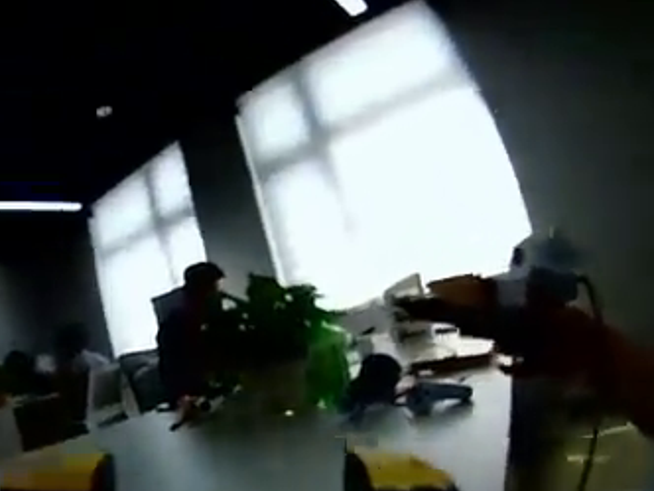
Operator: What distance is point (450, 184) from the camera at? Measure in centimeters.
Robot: around 248.7 cm
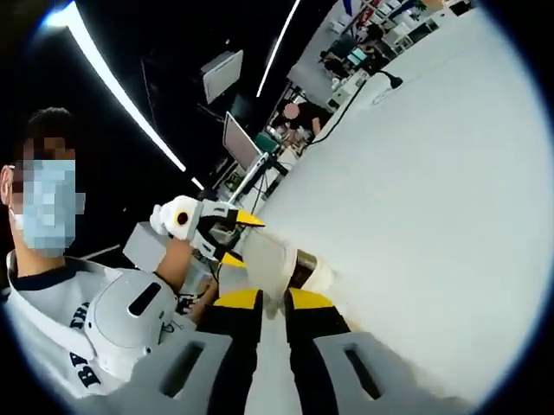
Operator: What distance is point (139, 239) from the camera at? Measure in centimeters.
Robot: around 369.5 cm
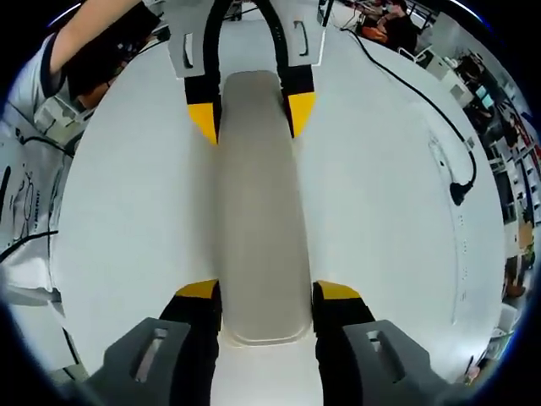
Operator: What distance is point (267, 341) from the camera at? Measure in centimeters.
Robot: around 8.4 cm
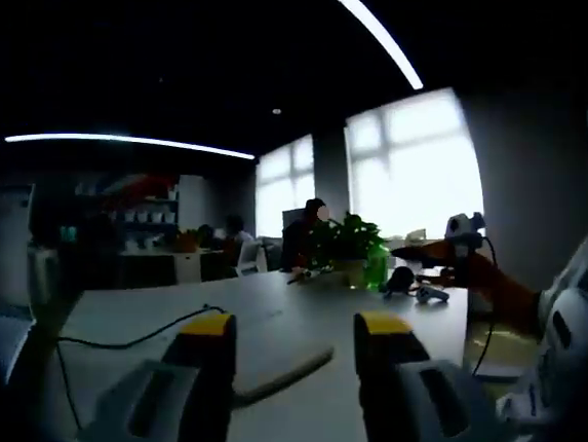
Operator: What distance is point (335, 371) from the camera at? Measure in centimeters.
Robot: around 33.2 cm
